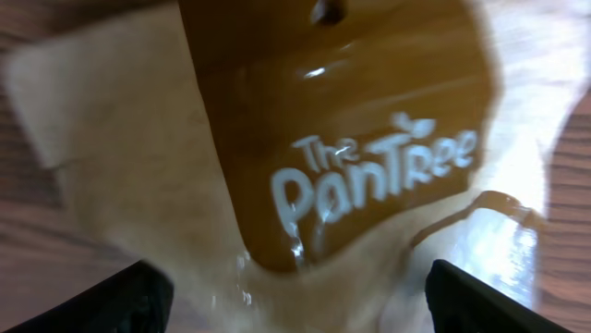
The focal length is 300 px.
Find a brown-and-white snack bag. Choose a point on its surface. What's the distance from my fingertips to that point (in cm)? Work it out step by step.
Where the fingertips would meet: pixel (293, 273), depth ≈ 9.5 cm
Brown-and-white snack bag: pixel (345, 169), depth ≈ 9.9 cm
Forward = object depth - fingertip depth = 9.9 - 9.5 = 0.4 cm
Right of the fingertips ≈ 1.7 cm
Down from the fingertips ≈ -3.3 cm
Total distance = √(forward² + right² + down²) = √(0.4² + 1.7² + (-3.3)²) = 3.7 cm
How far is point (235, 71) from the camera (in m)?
0.088
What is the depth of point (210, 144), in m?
0.095
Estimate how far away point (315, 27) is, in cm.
8.6
